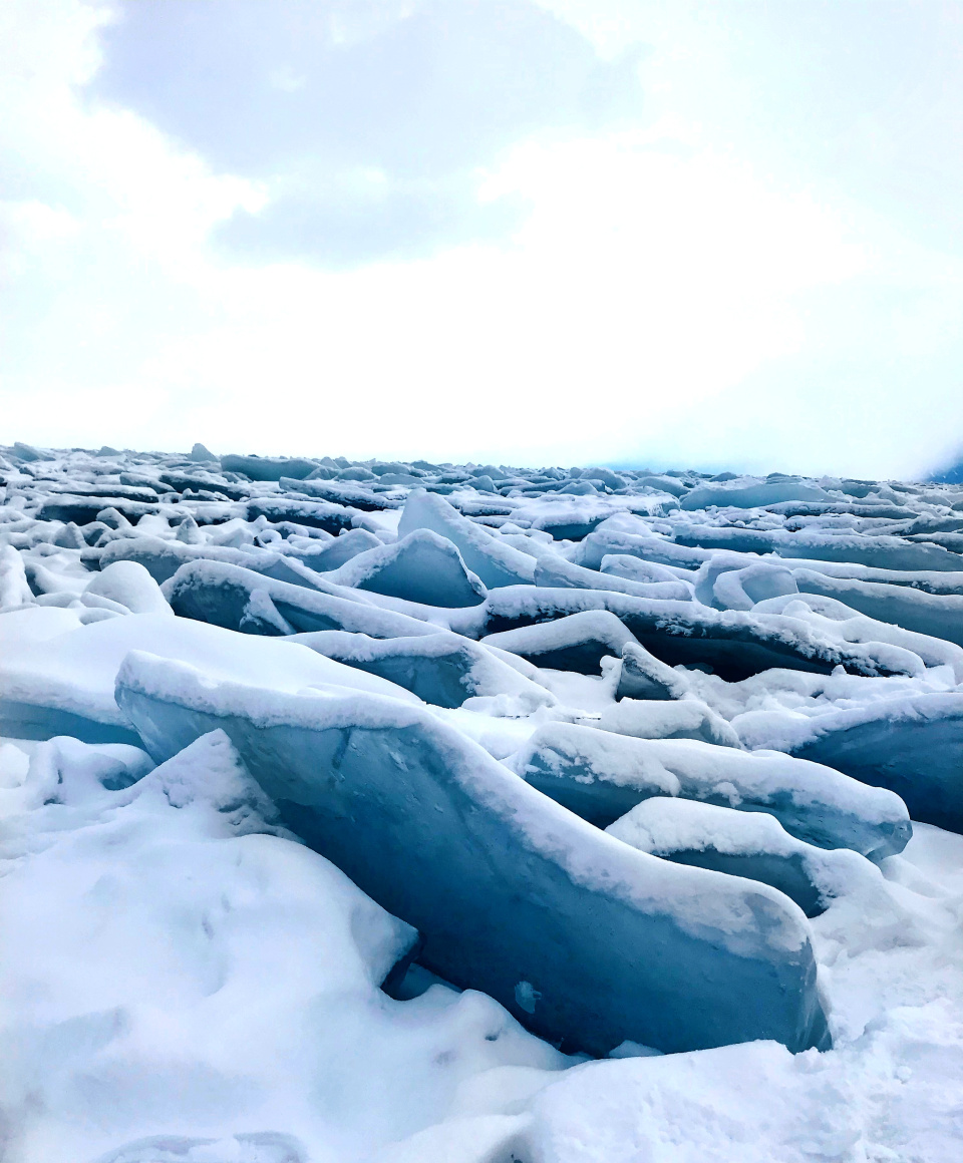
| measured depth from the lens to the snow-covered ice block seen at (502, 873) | 66 inches |
